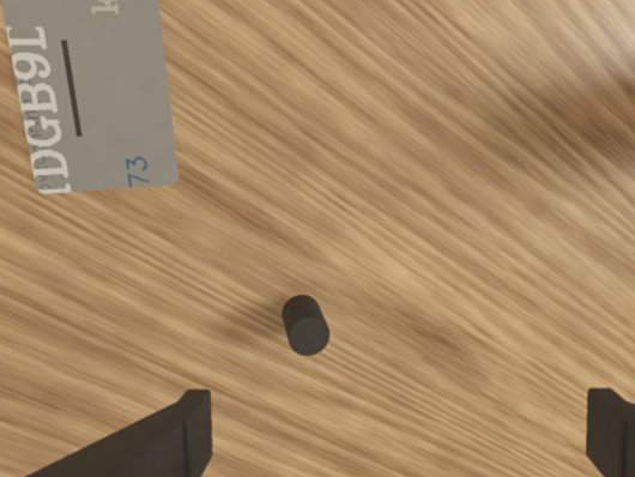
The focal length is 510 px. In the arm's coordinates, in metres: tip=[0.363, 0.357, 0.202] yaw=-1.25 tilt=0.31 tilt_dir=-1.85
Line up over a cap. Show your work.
Cap: pixel (304, 325)
Where the gripper would land: (323, 280)
Gap right in the image ≈ -0.013 m
Gap up in the image ≈ -0.009 m
Image right, in the arm's axes = (cos(yaw), sin(yaw)) = (cos(-1.25), sin(-1.25)) = (0.315, -0.949)
Image up, in the arm's axes = (-sin(yaw), cos(yaw)) = (0.949, 0.315)
Move = gap right × image right + gap up × image up = -0.013 × (0.315, -0.949) + (-0.009) × (0.949, 0.315) = (-0.013, 0.010) m
Goal = tip + move = (0.363, 0.357) + (-0.013, 0.010) = (0.350, 0.367) m
Length of the move = √((-0.013)² + 0.010²) = 0.016 m
Lined up already (within 0.02 m)? 0.016 < 0.02, so yes
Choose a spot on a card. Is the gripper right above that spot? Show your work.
Card: pixel (90, 72)
Where the gripper would land: (323, 280)
Gap right in the image ≈ -0.090 m
Gap up in the image ≈ 0.095 m
Image right, in the arm's axes = (cos(yaw), sin(yaw)) = (cos(-1.25), sin(-1.25)) = (0.315, -0.949)
Image up, in the arm's axes = (-sin(yaw), cos(yaw)) = (0.949, 0.315)
Move = gap right × image right + gap up × image up = -0.090 × (0.315, -0.949) + 0.095 × (0.949, 0.315) = (0.062, 0.115) m
Goal = tip + move = (0.363, 0.357) + (0.062, 0.115) = (0.425, 0.472) m
Length of the move = √(0.062² + 0.115²) = 0.131 m
Lined up (within 0.02 m)? 0.131 ≥ 0.02, so no
